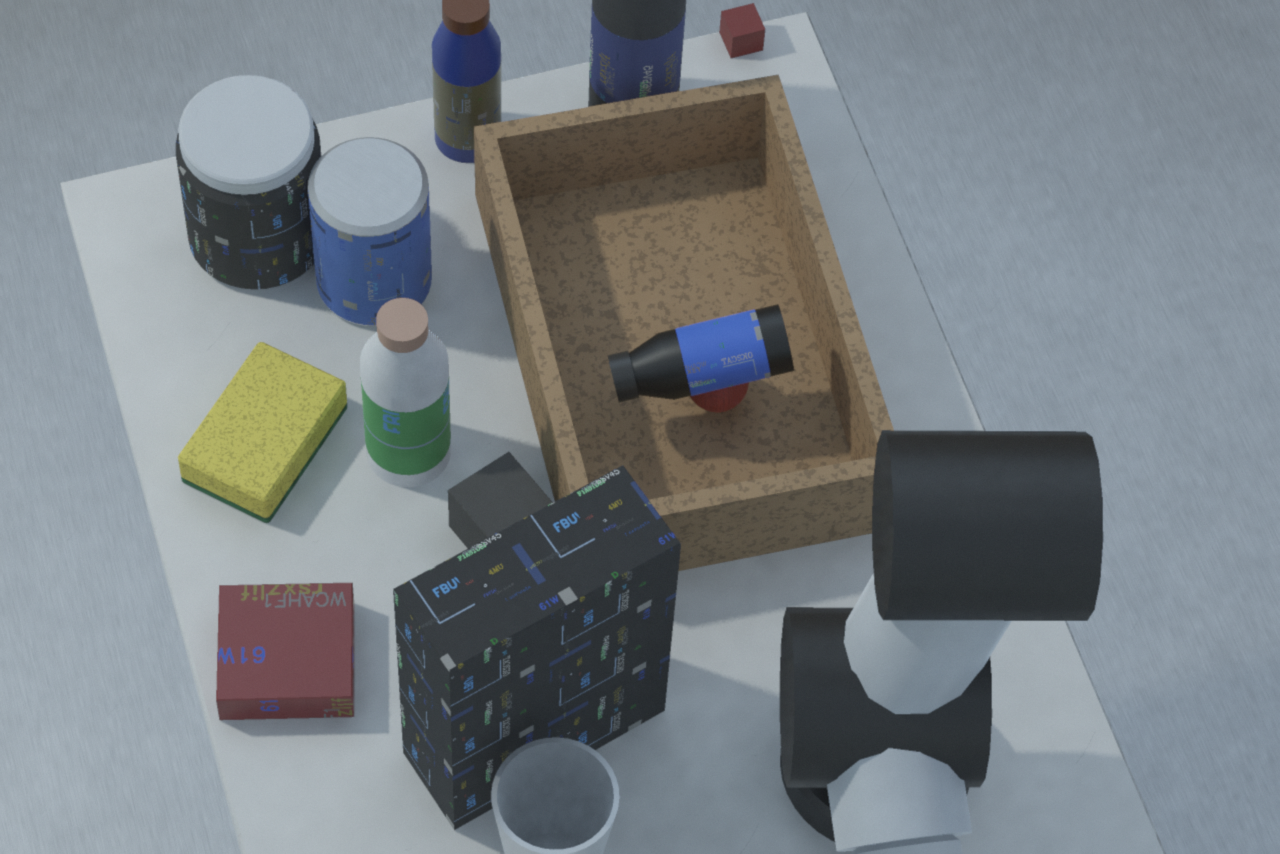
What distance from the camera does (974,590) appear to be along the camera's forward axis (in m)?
1.449

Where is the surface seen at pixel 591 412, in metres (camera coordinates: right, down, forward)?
(-0.030, -0.009, 2.038)

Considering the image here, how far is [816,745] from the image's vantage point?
1.532 metres

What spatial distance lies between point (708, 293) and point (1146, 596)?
921 millimetres

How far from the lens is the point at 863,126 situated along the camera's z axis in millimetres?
3134

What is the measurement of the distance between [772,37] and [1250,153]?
106.0 cm

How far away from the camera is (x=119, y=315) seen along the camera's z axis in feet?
6.779

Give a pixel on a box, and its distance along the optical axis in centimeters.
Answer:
(536, 639), 174.8 centimeters

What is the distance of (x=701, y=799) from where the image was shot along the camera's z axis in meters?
1.908

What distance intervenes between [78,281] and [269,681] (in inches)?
46.41

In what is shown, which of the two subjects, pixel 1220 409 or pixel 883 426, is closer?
pixel 883 426

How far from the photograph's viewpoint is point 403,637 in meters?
1.772

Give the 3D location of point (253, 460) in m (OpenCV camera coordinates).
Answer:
(-0.236, 0.020, 1.980)

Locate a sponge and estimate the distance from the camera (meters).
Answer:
(263, 432), 1.991 meters

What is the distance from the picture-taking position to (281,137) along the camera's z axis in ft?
6.547

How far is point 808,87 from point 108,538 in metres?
0.963

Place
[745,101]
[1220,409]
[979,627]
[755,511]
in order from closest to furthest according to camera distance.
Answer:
[979,627]
[755,511]
[745,101]
[1220,409]

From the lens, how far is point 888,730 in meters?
1.530

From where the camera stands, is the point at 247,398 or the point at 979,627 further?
the point at 247,398
